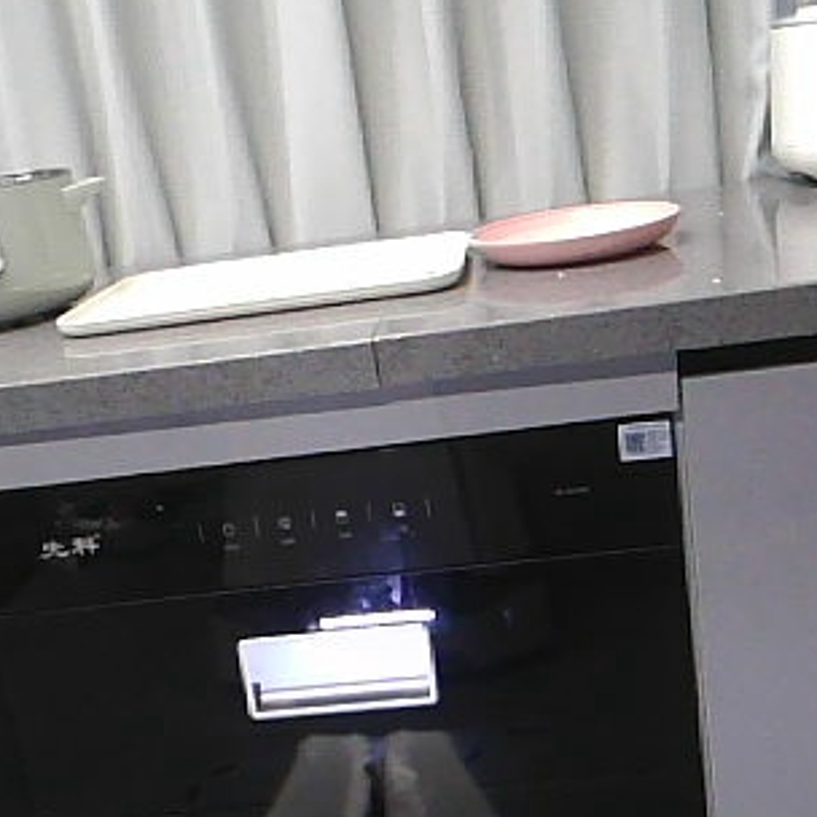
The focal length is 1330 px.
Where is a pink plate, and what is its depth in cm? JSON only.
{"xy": [501, 245], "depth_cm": 119.1}
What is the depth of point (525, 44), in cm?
152.7
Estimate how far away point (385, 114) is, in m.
1.609
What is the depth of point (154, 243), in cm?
167.1
